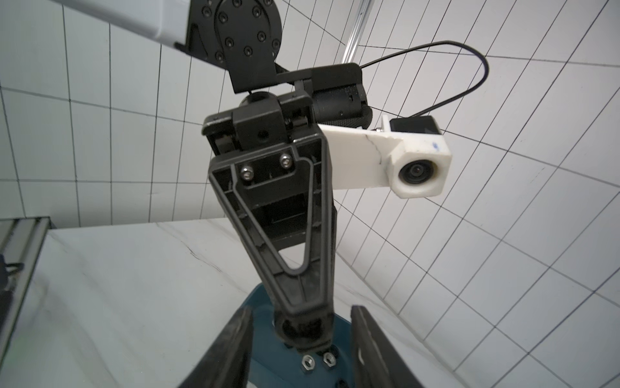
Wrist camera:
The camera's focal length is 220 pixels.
- How far forward of the tool tip is the silver nut near 304,362, along the tool axis?
- approximately 168 mm
- Which way should you move, and how far in each direction, so you point directly at the silver nut near 304,362?
- right 4 mm / down 354 mm
